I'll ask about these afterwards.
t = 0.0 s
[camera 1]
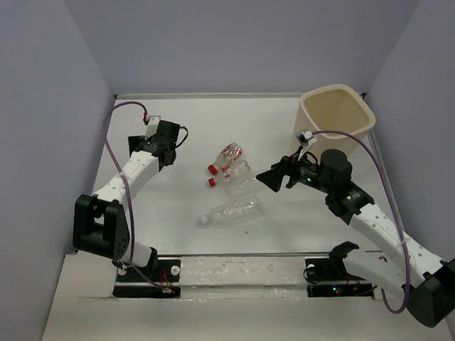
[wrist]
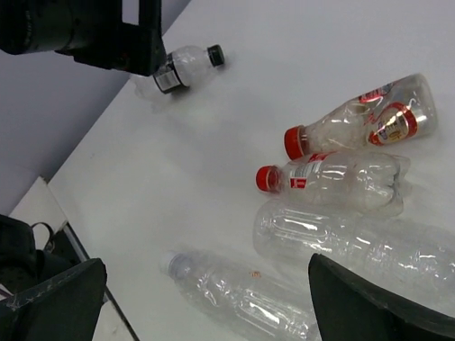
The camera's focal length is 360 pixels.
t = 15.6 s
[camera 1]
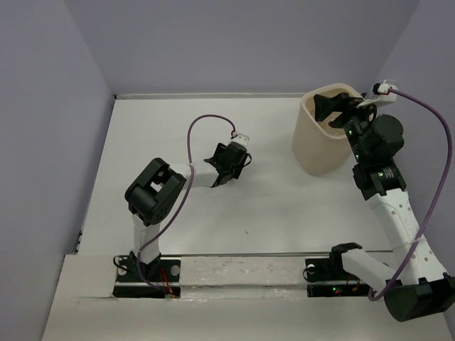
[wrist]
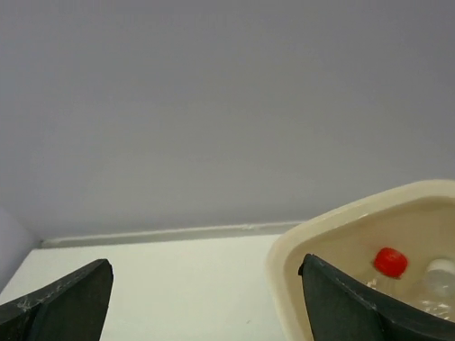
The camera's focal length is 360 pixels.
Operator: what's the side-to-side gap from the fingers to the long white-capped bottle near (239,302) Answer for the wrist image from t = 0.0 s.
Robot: 2.6cm to the right.
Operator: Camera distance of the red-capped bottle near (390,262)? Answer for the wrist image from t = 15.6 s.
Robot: Roughly 34.5cm.
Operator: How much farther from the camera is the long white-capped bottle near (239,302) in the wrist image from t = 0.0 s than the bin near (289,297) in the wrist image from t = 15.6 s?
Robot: 4.9cm.
